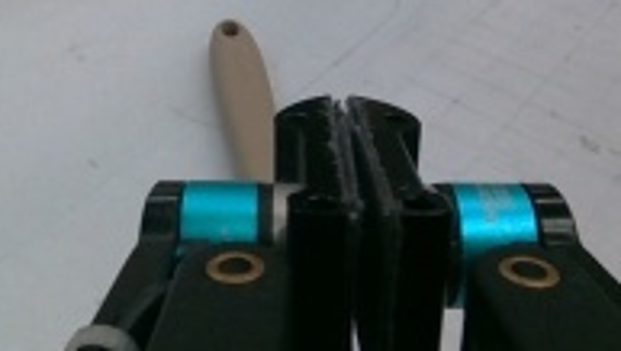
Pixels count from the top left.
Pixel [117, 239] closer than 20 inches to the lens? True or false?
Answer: true
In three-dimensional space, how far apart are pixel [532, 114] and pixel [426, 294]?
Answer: 9.5 inches
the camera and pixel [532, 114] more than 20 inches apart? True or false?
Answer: false
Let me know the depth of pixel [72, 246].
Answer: 9.6 inches
